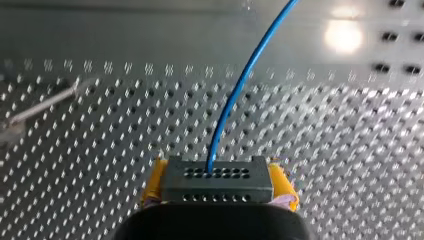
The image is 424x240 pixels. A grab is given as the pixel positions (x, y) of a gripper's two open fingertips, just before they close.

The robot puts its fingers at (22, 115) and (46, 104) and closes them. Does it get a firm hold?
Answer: No

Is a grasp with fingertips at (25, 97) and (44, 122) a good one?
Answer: Yes

